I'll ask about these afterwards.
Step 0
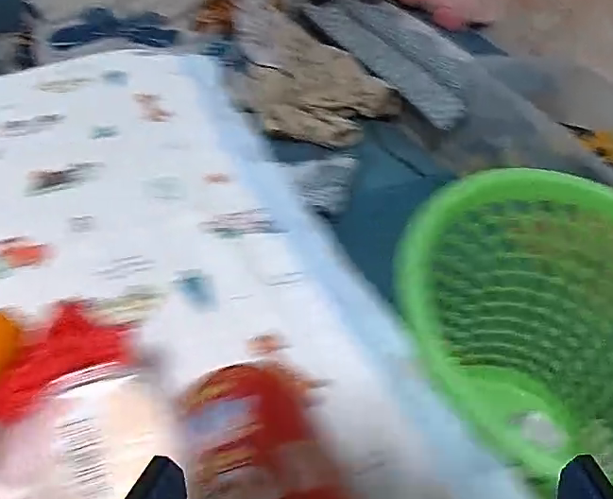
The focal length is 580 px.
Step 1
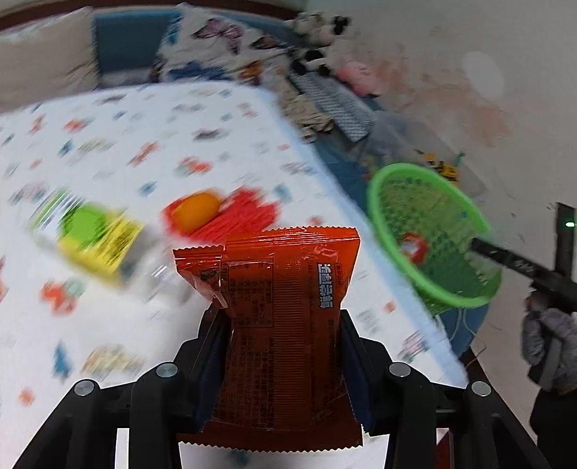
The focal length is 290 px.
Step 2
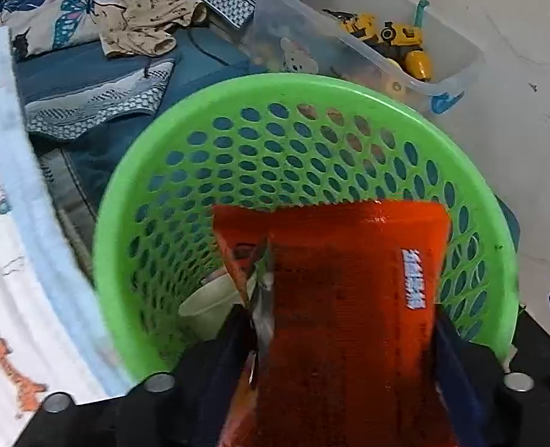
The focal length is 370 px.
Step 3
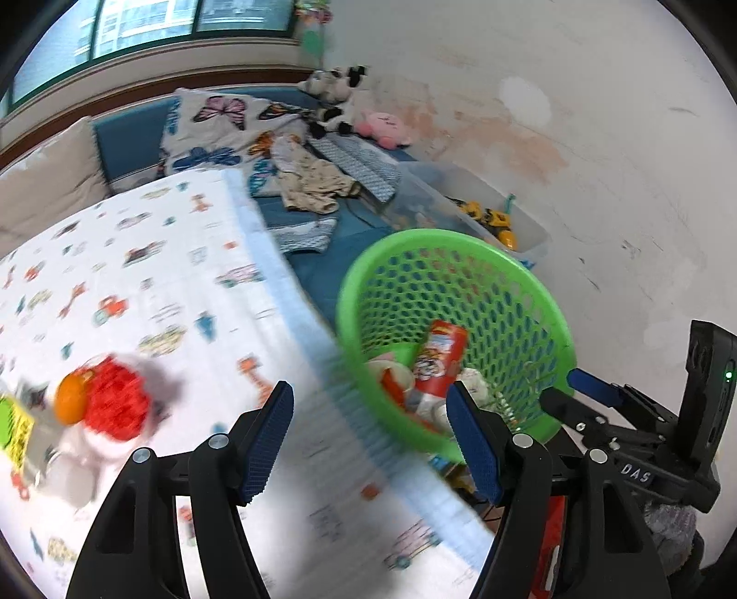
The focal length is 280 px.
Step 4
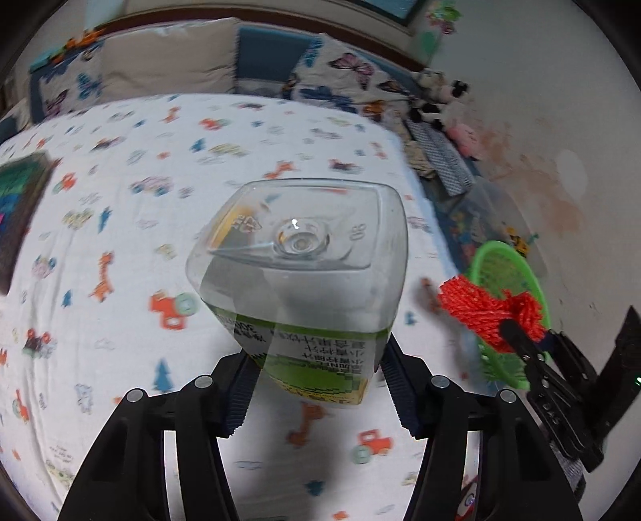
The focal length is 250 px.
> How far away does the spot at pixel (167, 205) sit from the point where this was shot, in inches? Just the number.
8.8
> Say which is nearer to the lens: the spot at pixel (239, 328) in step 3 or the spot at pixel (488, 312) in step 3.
spot at pixel (239, 328) in step 3
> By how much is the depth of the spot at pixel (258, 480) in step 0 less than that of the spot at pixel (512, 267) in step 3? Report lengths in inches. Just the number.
5.8
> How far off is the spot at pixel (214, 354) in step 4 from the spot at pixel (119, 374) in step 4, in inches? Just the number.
3.6
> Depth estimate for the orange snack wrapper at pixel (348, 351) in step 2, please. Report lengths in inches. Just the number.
4.1
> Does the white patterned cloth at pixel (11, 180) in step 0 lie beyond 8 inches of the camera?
yep
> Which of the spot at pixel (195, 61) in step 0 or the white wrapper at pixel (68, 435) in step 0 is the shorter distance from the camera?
white wrapper at pixel (68, 435) in step 0
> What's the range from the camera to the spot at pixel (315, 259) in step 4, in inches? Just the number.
2.3
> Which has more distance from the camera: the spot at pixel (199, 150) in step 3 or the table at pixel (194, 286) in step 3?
spot at pixel (199, 150) in step 3
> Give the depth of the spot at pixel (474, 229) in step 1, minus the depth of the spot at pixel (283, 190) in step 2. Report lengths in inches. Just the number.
3.6
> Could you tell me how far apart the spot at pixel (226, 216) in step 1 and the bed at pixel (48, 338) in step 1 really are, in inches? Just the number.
7.8
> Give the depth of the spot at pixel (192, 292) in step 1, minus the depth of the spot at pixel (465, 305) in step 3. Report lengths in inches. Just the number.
-6.4
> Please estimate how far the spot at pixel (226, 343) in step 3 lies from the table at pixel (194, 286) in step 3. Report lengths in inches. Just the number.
3.1
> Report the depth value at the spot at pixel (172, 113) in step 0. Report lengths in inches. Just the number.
19.0
